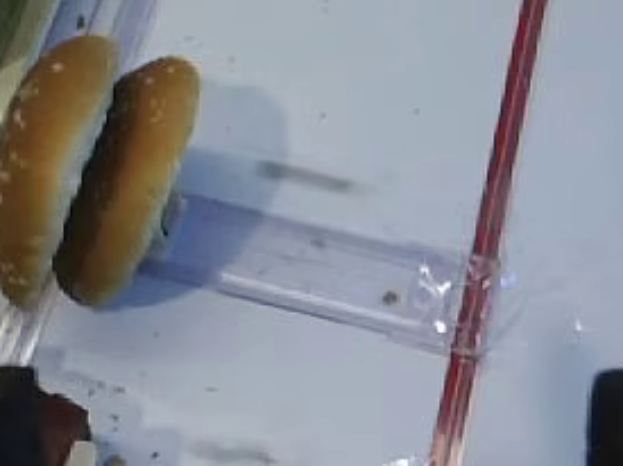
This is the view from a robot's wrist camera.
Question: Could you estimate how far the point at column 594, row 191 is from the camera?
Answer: 0.444 m.

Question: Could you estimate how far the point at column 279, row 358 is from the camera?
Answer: 0.423 m.

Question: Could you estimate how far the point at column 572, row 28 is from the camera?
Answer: 0.469 m.

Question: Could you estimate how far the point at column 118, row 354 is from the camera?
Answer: 0.424 m.

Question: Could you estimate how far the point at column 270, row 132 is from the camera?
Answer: 0.454 m.

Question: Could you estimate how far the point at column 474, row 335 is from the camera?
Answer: 0.425 m.

